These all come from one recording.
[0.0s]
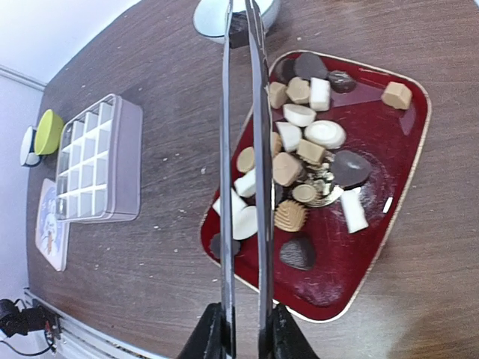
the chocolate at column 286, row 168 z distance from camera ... 22.3 cm.
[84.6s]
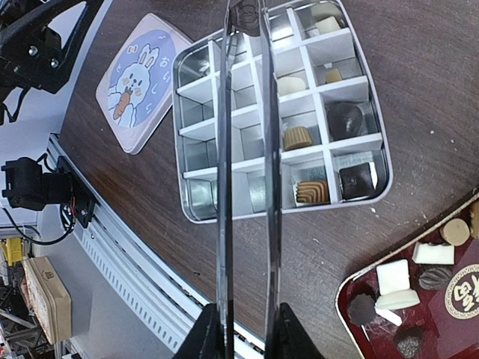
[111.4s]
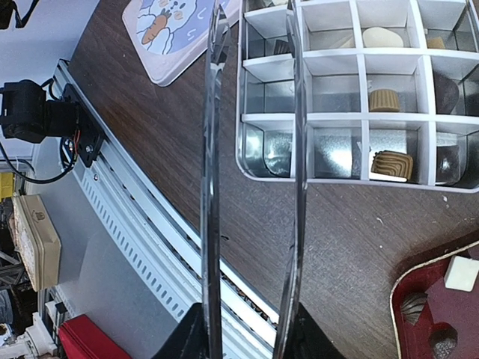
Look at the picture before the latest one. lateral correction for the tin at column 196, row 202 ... Left.
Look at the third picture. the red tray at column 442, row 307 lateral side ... Right.
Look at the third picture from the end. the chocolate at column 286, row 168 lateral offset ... Right by 3.6 cm.
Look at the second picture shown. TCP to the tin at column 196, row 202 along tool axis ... 14.8 cm.
